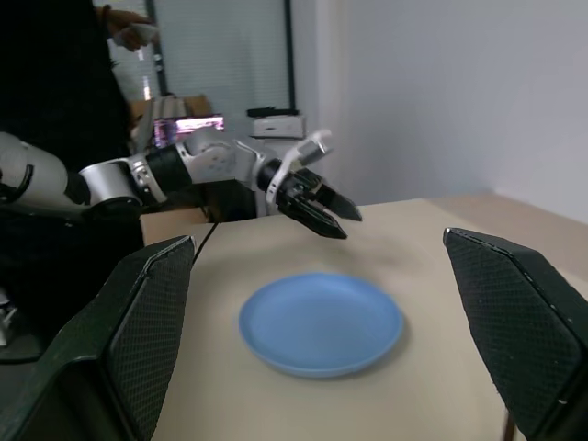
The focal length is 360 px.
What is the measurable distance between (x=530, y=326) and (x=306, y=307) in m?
0.405

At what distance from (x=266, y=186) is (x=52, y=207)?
243 mm

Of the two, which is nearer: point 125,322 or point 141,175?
point 125,322

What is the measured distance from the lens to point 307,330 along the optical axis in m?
0.416

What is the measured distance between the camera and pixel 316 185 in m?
0.471

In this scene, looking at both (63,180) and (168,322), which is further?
(63,180)

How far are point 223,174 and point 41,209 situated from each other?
203 mm

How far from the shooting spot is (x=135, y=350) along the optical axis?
0.210ft

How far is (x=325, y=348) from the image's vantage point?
1.257ft

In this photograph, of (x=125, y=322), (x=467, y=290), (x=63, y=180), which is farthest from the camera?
(x=63, y=180)

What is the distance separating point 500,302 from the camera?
0.077m

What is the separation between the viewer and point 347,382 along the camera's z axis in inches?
13.44

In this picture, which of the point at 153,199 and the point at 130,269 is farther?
the point at 153,199

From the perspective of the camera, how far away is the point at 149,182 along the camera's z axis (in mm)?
436

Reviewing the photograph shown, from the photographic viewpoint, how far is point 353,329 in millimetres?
411

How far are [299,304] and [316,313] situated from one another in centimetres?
2.9

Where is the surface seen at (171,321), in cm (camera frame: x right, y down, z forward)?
(-2.7, 2.3, 8.1)

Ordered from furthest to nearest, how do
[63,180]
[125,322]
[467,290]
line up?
[63,180] → [467,290] → [125,322]

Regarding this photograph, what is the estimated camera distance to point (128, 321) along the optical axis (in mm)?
63

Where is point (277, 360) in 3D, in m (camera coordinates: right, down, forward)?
(-0.014, 0.143, 0.368)

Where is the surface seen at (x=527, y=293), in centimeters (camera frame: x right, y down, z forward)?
(4.5, 1.4, 6.8)

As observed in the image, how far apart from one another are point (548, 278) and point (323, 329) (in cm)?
36.6

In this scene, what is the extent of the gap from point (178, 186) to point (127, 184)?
5.9 cm
